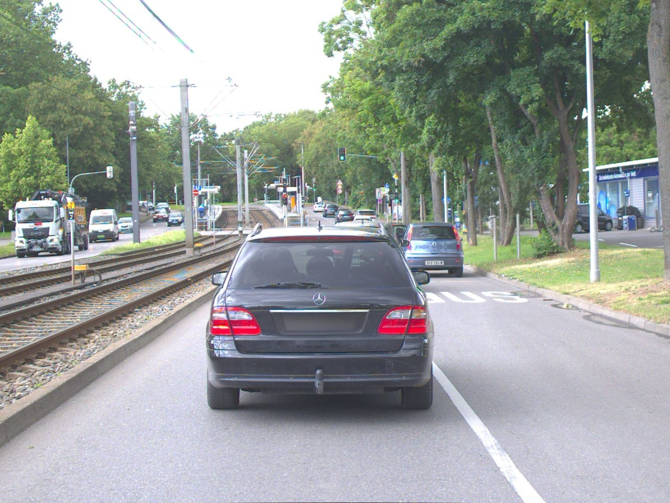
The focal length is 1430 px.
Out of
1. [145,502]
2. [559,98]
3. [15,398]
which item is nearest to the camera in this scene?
[145,502]

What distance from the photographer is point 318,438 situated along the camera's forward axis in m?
10.2

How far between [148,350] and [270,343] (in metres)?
6.64

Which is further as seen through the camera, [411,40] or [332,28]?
[332,28]

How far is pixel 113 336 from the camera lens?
716 inches

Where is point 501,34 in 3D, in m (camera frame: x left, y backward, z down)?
(-4.43, -38.05, -5.72)

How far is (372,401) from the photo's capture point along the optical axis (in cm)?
1045

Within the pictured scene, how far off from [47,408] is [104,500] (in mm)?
3007

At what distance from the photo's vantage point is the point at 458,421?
11.2 m

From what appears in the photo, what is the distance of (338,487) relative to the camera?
27.7 ft

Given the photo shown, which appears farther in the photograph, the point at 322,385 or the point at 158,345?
the point at 158,345

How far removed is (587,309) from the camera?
2500 cm

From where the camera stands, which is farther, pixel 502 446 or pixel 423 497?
pixel 502 446

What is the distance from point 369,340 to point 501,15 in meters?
27.7

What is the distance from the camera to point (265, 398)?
11059 mm

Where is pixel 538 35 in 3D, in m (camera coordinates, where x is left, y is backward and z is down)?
(-5.96, -41.99, -6.27)

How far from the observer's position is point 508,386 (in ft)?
44.1

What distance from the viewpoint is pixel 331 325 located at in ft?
33.9

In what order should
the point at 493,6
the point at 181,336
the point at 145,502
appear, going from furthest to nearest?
1. the point at 493,6
2. the point at 181,336
3. the point at 145,502

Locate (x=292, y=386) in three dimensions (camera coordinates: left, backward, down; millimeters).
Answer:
(304, -10238, 953)

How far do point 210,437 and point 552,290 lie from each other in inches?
769

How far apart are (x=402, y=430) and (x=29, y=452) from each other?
2728 millimetres

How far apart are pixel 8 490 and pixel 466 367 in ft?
25.0
